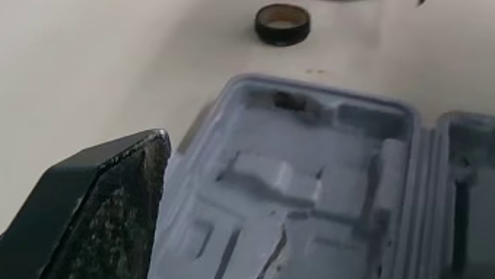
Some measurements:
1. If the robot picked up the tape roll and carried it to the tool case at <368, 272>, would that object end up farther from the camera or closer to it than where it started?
closer
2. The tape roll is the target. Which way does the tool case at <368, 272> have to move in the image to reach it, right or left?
left
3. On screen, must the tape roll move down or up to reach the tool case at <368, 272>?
down
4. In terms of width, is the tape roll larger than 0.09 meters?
No.
